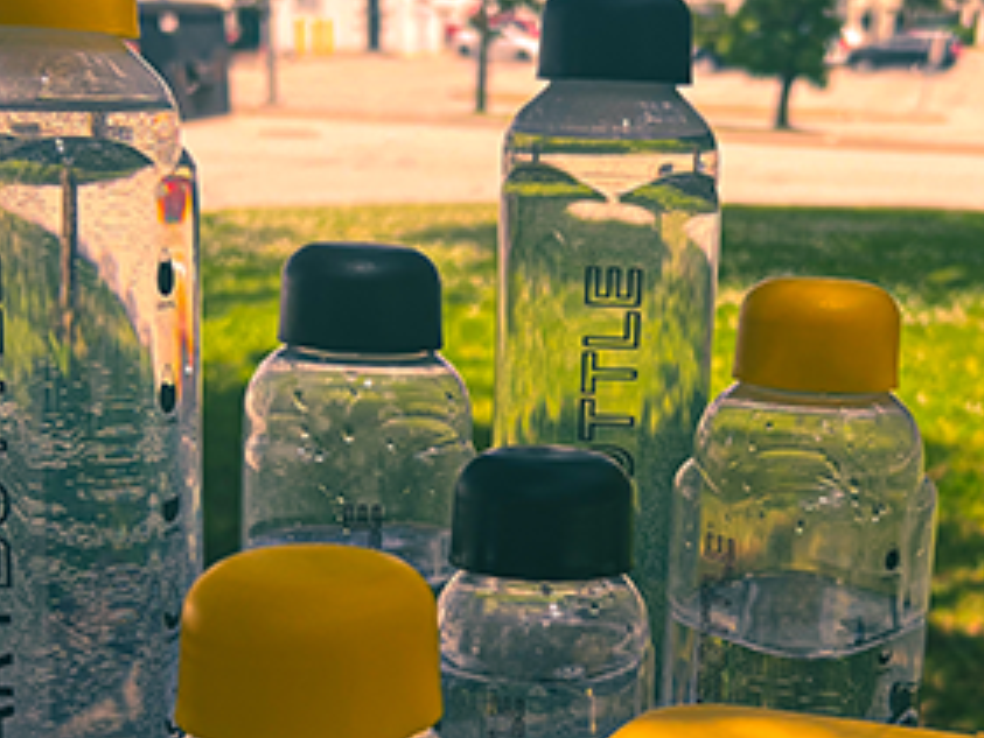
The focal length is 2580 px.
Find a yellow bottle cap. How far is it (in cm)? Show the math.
Pixel: (309, 652)
Edges: (180, 659), (439, 645)
Span in the image = √((439 − 180)² + (659 − 645)²) = 259 px
Actual span ≈ 5.5 cm
Distance = focal length × actual span / span in the image = 2580 × 5.5 / 259 = 54.8 cm
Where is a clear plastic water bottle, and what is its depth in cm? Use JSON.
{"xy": [40, 438], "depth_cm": 71.1}
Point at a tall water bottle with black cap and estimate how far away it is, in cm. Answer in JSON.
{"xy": [614, 250], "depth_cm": 80.9}
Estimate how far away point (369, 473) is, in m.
0.908
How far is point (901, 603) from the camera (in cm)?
82.2
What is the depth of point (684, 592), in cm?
80.1
